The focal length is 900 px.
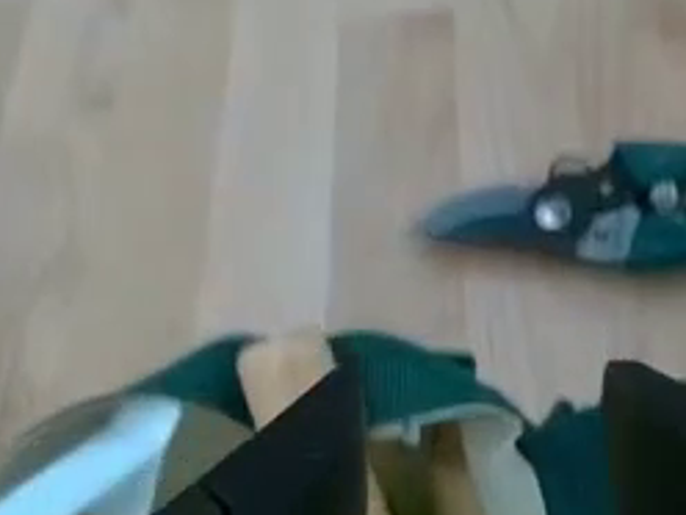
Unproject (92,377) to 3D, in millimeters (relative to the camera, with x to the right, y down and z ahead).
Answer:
(-85, 41, 314)

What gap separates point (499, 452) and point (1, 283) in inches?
9.79

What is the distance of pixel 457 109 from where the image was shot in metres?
0.34

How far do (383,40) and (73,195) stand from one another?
136mm

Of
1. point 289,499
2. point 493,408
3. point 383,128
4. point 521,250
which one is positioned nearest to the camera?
point 289,499

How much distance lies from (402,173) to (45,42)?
6.83 inches

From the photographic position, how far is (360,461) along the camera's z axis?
9.2 centimetres

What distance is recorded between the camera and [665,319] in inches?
11.27

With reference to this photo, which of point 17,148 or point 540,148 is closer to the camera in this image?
point 540,148

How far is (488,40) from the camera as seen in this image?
0.35 meters

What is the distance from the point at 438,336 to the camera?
0.30m

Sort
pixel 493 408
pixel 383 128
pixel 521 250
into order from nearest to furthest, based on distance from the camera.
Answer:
1. pixel 493 408
2. pixel 521 250
3. pixel 383 128

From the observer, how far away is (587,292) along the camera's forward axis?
0.29m

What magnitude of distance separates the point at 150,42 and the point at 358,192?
0.12 meters

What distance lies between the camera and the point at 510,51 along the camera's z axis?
0.35 meters

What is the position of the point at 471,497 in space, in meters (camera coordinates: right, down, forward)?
(0.021, 0.039, 0.145)

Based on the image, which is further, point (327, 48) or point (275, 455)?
point (327, 48)

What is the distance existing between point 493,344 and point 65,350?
14.9 centimetres

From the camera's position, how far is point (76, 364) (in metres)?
0.32

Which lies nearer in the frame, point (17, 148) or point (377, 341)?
point (377, 341)

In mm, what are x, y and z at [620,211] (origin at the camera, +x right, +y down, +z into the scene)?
(93, -15, 294)

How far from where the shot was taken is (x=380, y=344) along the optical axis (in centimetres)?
16.1
